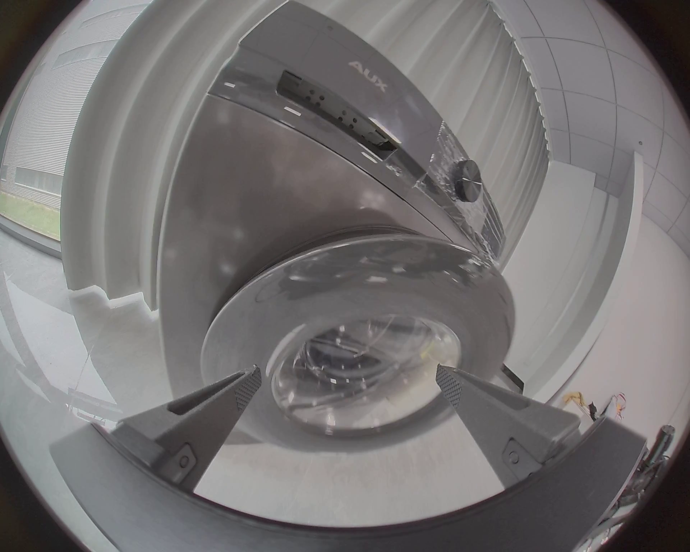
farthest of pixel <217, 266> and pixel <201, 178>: pixel <217, 266>
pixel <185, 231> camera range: 0.130 m
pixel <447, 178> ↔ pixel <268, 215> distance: 0.213 m
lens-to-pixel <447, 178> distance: 0.198 m
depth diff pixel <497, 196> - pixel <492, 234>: 0.854 m
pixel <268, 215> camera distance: 0.154 m
